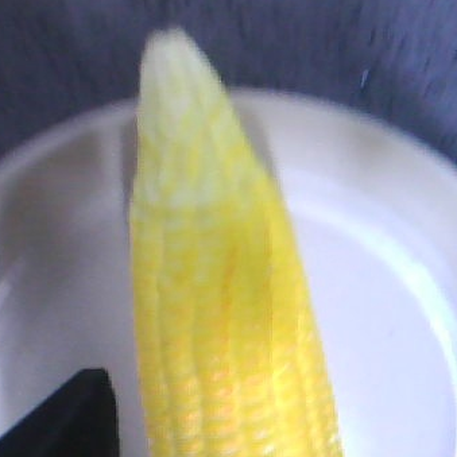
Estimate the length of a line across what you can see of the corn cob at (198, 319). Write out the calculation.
Actual size ≈ 3.9 cm
Endpoints: (136, 329), (309, 302)
Size in the image = √((309 − 136)² + (329 − 302)²) = 175 px
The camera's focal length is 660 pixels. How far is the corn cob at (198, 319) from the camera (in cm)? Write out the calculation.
Distance from the camera = focal length × actual size ÷ size in the image = 660 × 3.9 ÷ 175 = 14.7 cm
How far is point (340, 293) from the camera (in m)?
0.185
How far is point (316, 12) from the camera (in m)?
0.184
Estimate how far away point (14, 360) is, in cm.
18.0
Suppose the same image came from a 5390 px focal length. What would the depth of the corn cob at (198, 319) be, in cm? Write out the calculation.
Distance from the camera = focal length × actual size ÷ size in the image = 5390 × 3.9 ÷ 175 = 120.1 cm
